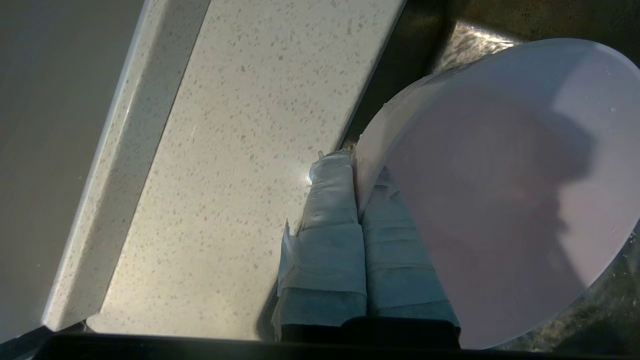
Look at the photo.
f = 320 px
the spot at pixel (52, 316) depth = 11.2 in
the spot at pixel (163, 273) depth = 11.8 in
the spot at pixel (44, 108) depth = 8.6 in
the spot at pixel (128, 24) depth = 9.3 in
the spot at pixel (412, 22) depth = 11.0 in
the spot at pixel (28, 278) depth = 10.3 in
